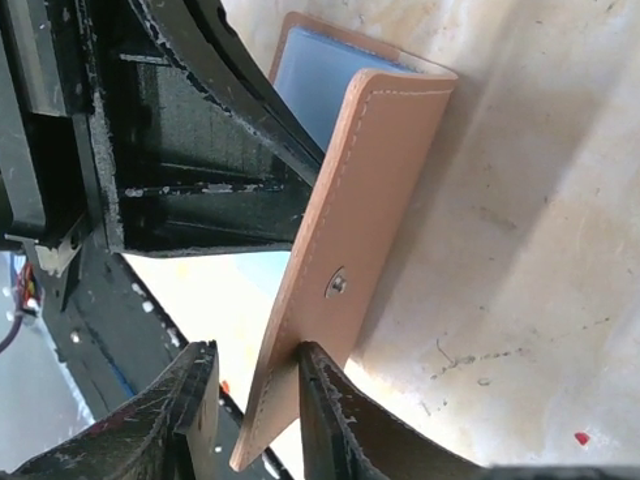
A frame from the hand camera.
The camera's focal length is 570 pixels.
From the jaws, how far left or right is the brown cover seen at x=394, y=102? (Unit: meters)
0.033 to the right

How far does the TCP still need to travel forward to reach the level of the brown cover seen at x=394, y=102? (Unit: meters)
0.036

